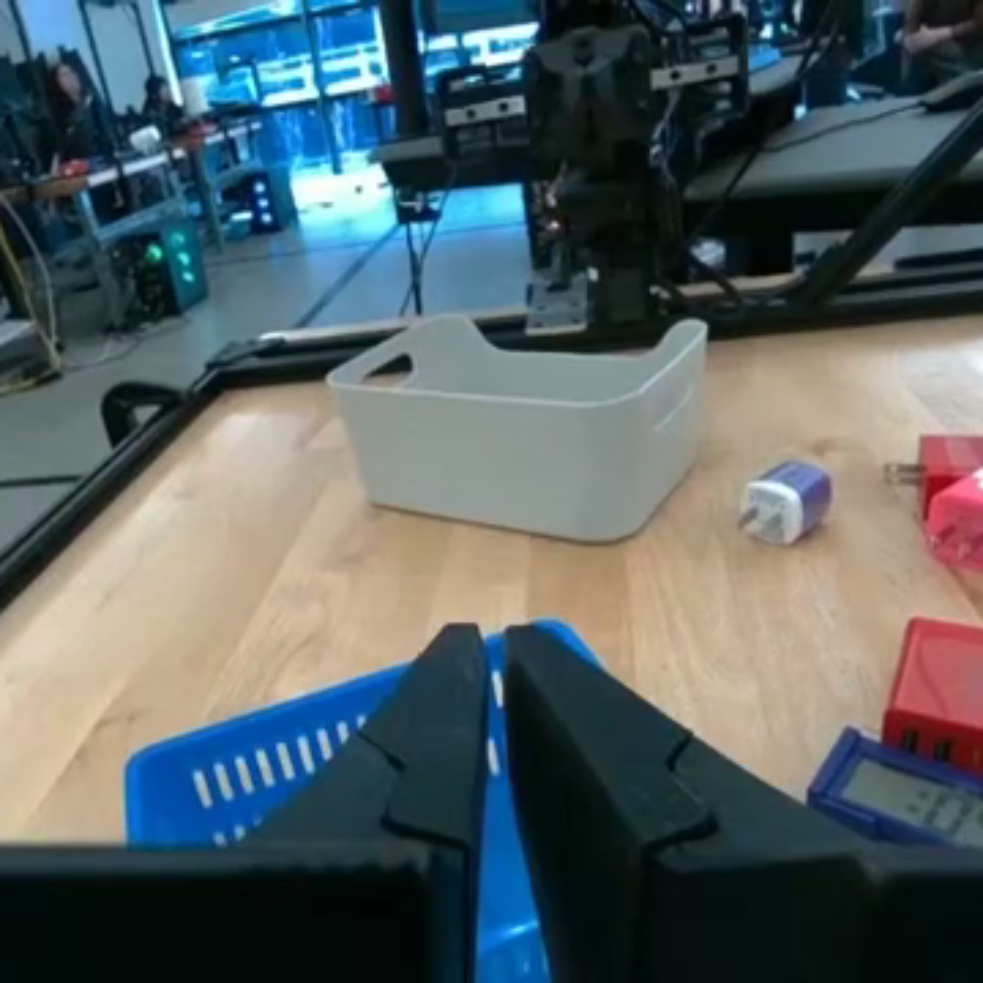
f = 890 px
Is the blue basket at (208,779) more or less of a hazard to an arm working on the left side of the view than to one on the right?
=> more
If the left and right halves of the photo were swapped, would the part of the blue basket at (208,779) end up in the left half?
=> no
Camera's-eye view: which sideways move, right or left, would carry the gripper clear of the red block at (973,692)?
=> left
